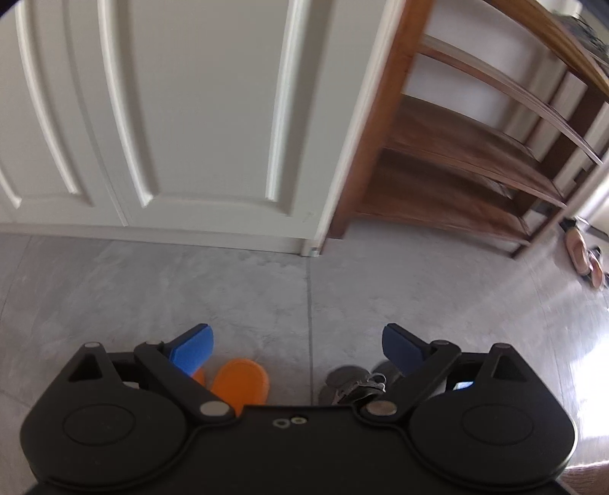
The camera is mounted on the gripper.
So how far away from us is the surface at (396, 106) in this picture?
352 millimeters
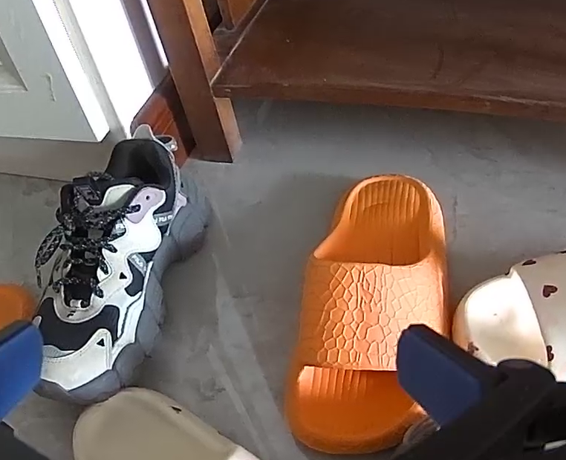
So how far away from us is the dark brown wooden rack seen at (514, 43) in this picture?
459 millimeters
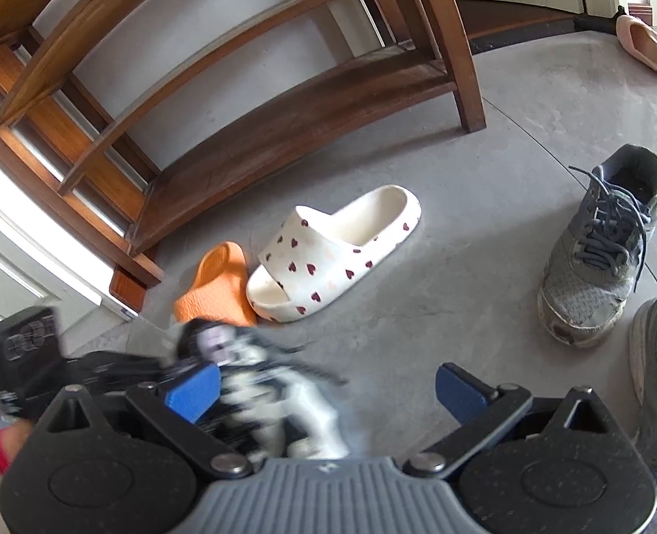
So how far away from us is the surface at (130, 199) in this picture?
627 millimeters
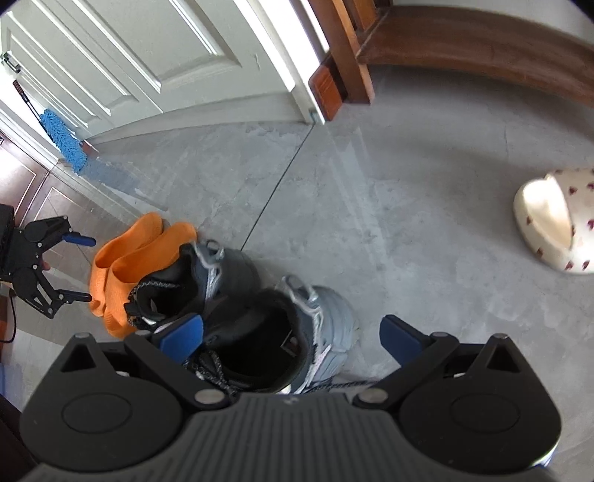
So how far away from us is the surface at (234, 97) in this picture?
432 millimeters
